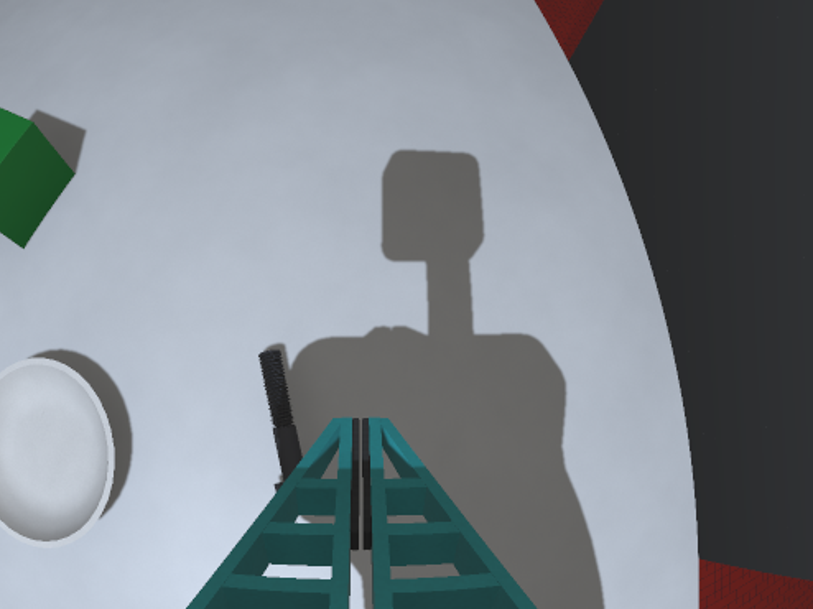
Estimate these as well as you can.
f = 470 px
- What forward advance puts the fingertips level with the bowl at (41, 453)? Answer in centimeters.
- 5.5 cm
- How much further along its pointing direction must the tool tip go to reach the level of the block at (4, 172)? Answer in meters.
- 0.101 m
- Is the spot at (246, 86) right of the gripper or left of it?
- left
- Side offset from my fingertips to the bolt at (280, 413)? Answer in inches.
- 1.3 in left
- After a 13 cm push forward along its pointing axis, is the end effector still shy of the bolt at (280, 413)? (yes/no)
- no
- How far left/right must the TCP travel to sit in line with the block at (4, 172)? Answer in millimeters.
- 168 mm left
